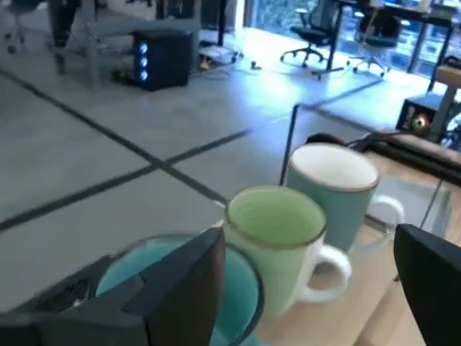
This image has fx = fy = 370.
Is the teal mug at <205, 303> to the gripper's left or to its right? Left, I think.
How far away does the teal mug at <205, 303> sit from the point where this was shot? It's roughly 0.086 metres from the lens.
